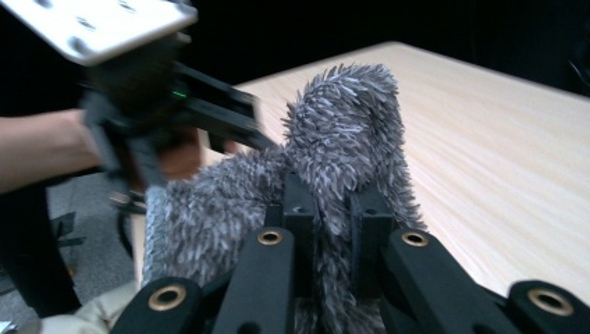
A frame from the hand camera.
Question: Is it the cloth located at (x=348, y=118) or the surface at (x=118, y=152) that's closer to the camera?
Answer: cloth located at (x=348, y=118)

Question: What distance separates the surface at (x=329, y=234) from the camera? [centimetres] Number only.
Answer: 8.3

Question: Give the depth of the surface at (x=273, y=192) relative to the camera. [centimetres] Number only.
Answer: 9.7

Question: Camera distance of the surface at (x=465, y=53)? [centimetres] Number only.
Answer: 138.4

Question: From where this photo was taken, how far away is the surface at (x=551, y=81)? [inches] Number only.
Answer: 50.1

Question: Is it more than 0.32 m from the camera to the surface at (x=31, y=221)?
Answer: yep

